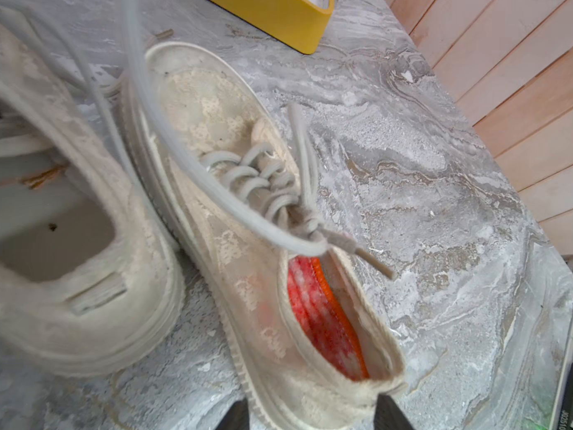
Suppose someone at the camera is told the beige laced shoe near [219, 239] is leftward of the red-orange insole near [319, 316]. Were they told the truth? yes
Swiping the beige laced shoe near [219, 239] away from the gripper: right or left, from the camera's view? left
